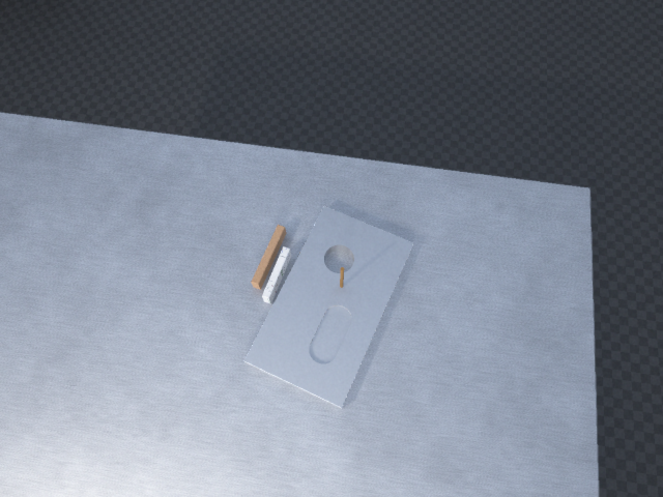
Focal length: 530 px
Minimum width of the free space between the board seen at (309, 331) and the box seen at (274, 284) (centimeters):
0.6
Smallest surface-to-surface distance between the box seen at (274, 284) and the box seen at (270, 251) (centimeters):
0.9
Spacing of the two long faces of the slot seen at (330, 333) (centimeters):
3.2
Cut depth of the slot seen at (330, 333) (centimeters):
0.5
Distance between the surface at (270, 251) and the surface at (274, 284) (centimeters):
4.2
